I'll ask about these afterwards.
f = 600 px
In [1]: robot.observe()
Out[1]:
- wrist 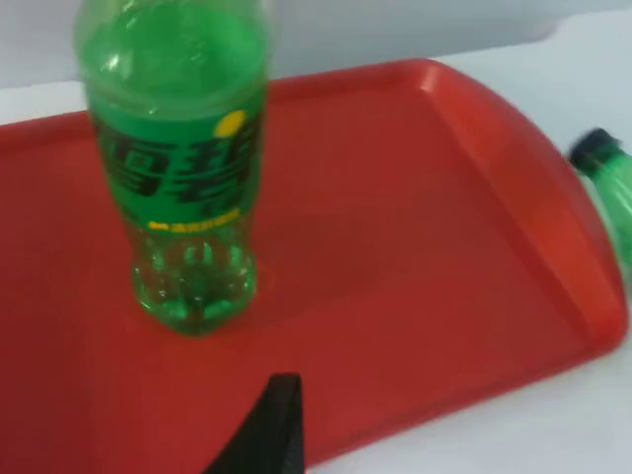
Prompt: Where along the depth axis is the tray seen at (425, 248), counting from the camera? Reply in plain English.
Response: Depth: 370 mm.

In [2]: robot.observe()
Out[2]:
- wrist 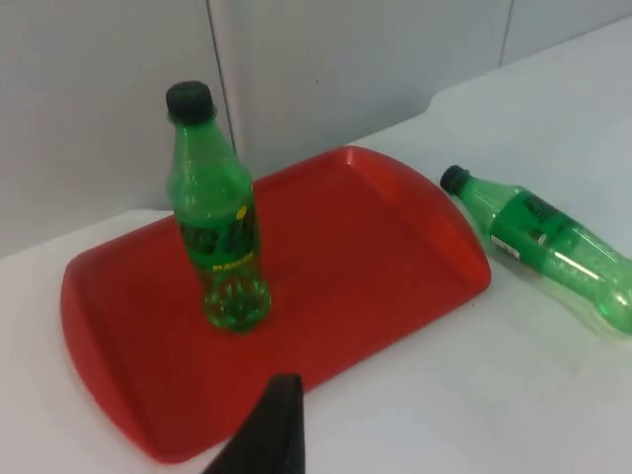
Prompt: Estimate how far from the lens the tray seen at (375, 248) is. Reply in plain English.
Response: 619 mm from the camera.

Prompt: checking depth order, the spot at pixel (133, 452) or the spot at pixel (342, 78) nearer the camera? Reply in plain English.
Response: The spot at pixel (133, 452) is closer.

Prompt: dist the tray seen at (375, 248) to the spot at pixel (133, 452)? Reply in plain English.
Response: approx 294 mm

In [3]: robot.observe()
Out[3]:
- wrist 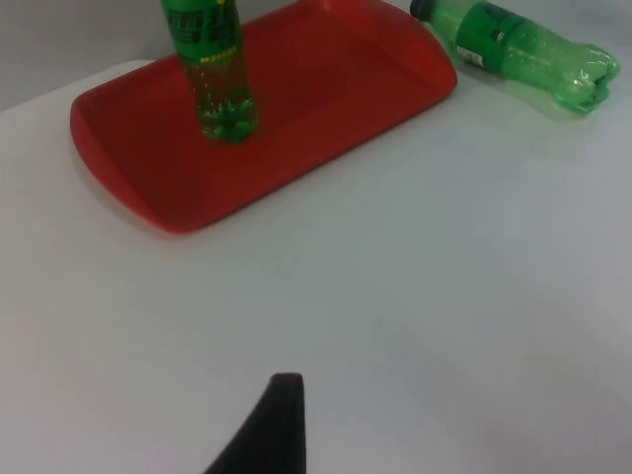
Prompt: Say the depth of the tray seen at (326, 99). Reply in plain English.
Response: Roughly 646 mm from the viewpoint.

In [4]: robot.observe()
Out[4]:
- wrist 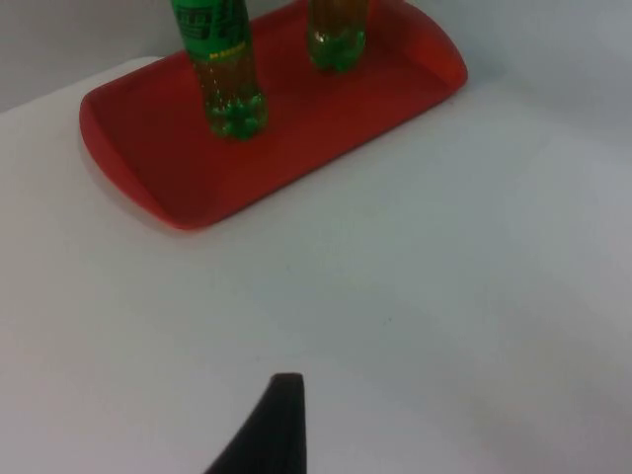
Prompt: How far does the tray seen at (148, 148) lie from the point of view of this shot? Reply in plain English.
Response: 614 mm, roughly.

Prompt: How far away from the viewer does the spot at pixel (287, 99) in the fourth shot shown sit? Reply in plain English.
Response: Approximately 646 mm.

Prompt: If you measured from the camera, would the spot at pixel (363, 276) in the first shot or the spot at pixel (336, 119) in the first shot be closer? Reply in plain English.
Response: The spot at pixel (363, 276) in the first shot is closest.

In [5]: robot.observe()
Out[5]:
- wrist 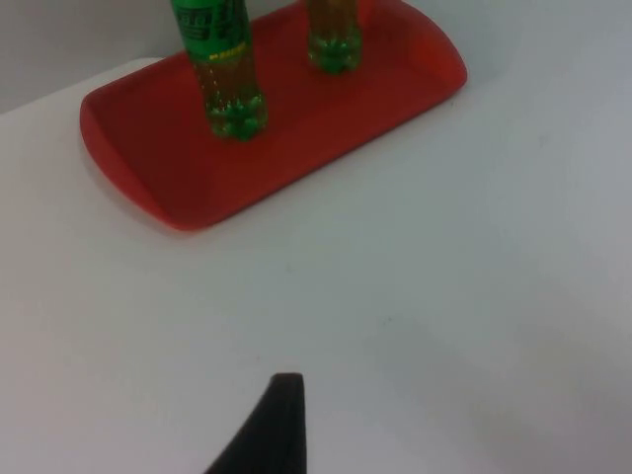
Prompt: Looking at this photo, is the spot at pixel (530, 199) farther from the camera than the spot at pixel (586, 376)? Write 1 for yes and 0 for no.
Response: 1

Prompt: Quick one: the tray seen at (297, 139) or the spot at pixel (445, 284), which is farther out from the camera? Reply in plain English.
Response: The tray seen at (297, 139), by depth.

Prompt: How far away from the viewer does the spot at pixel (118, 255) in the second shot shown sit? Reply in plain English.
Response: Maybe 614 mm.

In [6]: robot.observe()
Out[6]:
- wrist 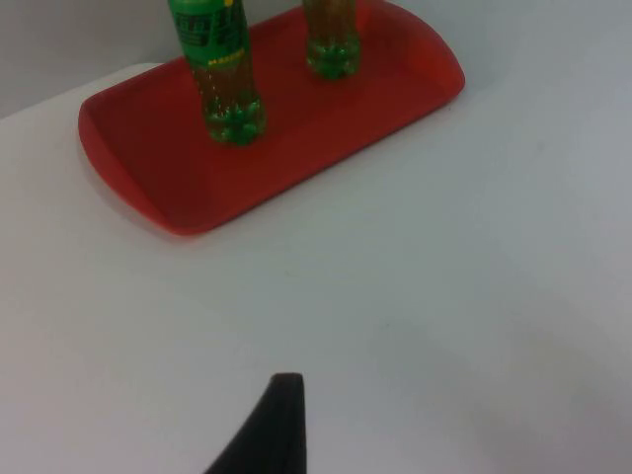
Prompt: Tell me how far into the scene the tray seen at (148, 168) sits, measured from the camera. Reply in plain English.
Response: About 602 mm.

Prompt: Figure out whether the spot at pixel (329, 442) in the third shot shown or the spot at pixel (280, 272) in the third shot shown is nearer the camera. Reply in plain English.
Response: The nearer one is the spot at pixel (329, 442) in the third shot shown.

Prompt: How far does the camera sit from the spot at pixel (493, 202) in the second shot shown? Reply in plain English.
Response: Depth: 592 mm.

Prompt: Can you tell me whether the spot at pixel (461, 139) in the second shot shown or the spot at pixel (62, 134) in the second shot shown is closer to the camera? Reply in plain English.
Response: The spot at pixel (62, 134) in the second shot shown, by the look of it.

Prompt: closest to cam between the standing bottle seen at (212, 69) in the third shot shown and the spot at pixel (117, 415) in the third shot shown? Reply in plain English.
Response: Pretty sure it's the spot at pixel (117, 415) in the third shot shown.

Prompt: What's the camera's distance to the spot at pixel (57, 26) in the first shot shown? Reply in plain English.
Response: It's 382 mm away.

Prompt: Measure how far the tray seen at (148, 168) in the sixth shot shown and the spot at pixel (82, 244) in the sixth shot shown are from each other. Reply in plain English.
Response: Looks like 102 mm.

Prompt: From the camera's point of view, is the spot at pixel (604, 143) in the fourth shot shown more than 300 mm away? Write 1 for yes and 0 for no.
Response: 1

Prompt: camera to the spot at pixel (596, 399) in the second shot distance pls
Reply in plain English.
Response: That's 501 mm.

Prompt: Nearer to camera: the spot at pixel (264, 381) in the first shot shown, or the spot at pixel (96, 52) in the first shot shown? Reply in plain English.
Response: That would be the spot at pixel (96, 52) in the first shot shown.

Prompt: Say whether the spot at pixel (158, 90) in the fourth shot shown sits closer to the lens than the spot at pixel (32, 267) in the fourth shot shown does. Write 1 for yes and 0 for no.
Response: 0

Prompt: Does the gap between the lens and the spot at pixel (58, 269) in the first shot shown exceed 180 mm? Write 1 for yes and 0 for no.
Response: 1

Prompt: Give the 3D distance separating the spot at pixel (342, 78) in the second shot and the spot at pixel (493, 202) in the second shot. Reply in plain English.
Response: Around 235 mm.

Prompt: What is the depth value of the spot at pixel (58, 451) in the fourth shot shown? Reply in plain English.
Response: Depth: 421 mm.

